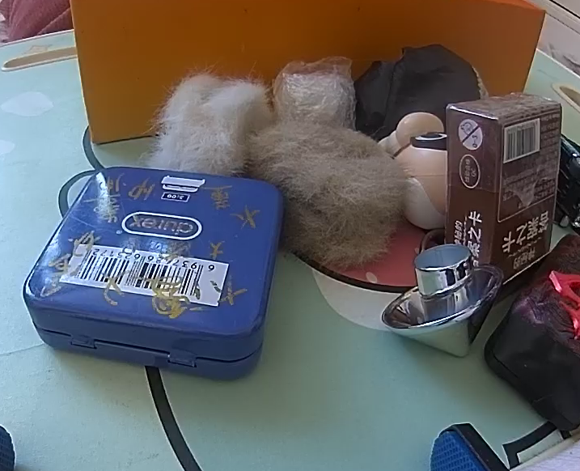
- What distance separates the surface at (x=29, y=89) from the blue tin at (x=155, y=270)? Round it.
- 8 in
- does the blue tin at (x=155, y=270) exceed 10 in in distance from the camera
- No
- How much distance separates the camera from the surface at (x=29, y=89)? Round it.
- 10 in
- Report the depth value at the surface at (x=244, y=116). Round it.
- 7 in
